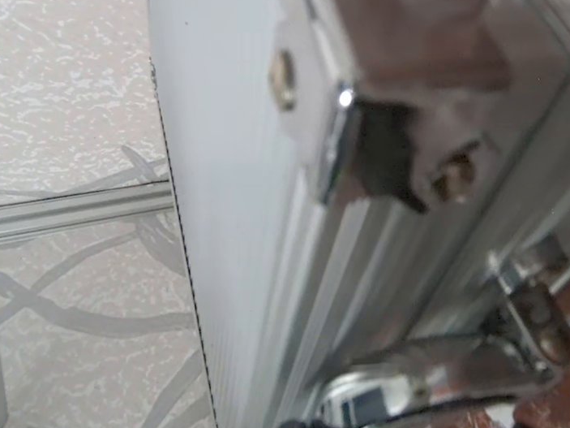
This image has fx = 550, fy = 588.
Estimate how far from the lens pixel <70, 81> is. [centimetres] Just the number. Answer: 61.0
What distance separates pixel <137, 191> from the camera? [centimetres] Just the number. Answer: 80.8
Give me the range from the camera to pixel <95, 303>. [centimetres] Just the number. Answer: 77.6
